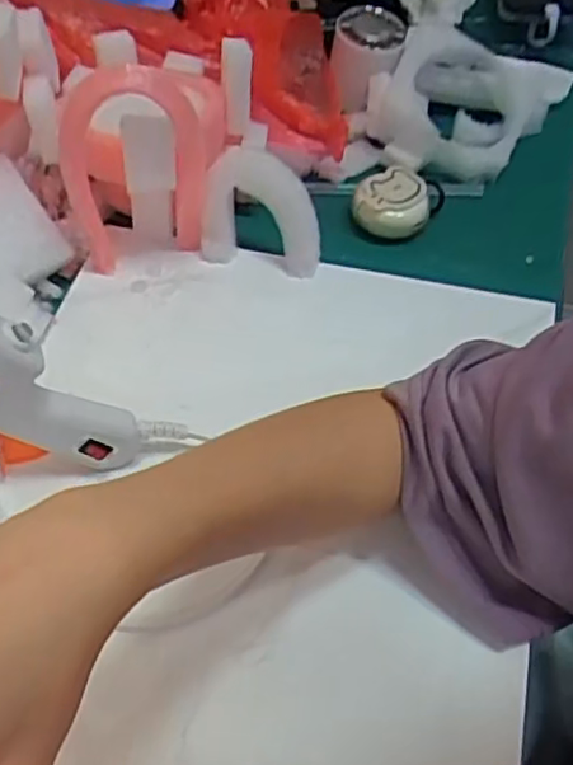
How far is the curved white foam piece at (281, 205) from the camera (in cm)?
49.5
